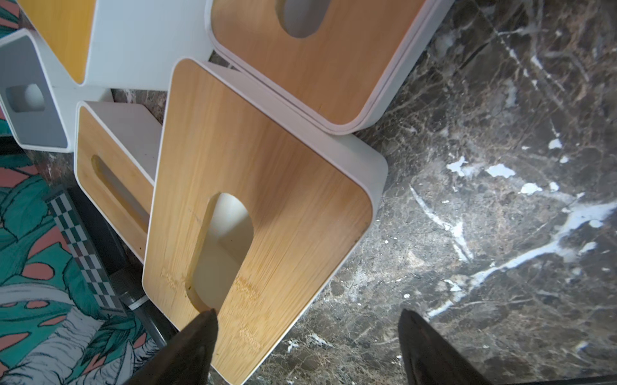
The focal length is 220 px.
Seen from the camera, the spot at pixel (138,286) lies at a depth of 38 cm.
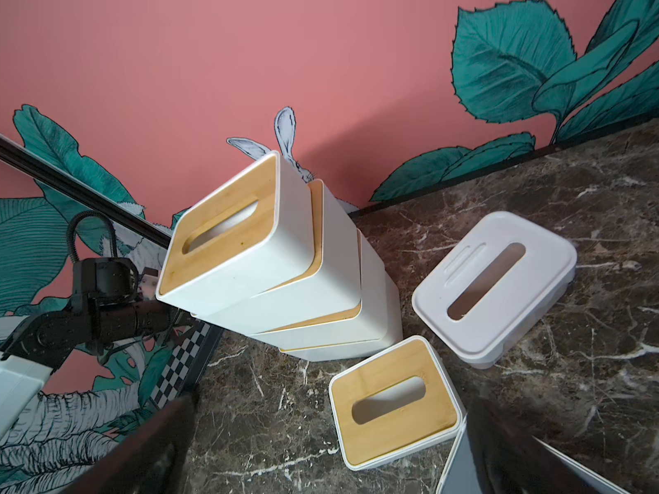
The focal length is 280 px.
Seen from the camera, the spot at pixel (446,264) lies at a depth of 42 cm.
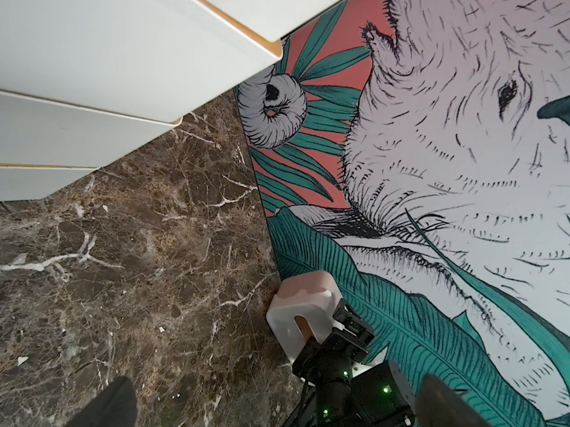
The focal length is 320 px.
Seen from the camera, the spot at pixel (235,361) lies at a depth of 49 cm.
